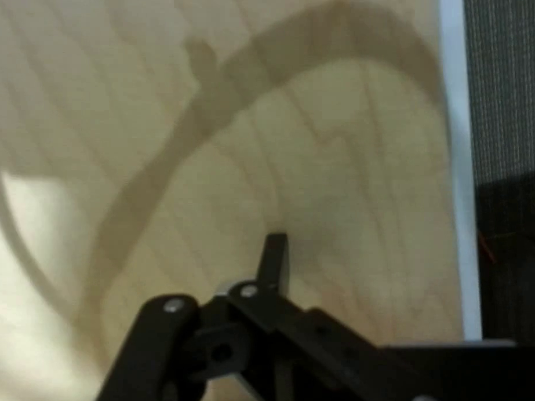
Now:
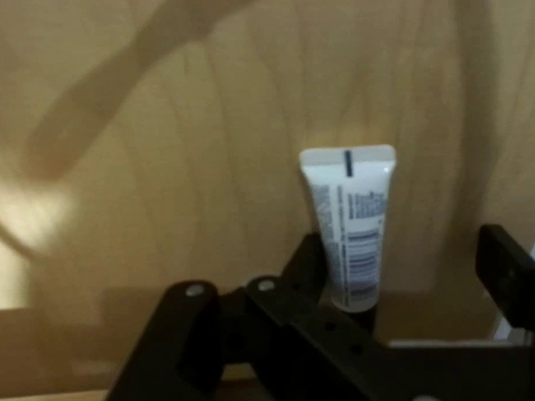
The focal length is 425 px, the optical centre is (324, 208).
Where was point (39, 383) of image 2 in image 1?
out of view
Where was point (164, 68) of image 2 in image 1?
[110, 305]
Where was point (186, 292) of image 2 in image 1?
on the gripper
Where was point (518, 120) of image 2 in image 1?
[396, 274]
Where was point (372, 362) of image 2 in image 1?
on the gripper
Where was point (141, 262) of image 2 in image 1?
out of view
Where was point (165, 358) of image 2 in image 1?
on the gripper
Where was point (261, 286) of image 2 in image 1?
on the gripper
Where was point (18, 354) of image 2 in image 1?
out of view
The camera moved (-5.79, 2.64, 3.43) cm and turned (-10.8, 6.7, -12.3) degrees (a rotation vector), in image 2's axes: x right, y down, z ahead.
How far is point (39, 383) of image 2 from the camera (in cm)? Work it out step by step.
In image 1: out of view, so can't triangulate
Depth ≈ 19.2 cm
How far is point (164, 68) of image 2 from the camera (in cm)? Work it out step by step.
In image 1: (110, 305)
Lens distortion: small
Corrected for the turn = (110, 305) rotated by (10.8, -6.7, 12.3) degrees = (39, 172)
Parallax in x = 39 - 164 = -125 px
Pixels from centre = 39 - 324 = -285 px
Depth = (focal length * move right - pixels from centre * move ahead) / parallax = (425 * (-5.79) - (-285) * 3.43) / (-125) = (-2460.75 - (-977.55)) / (-125) = -1483.2 / (-125) = 11.9 cm
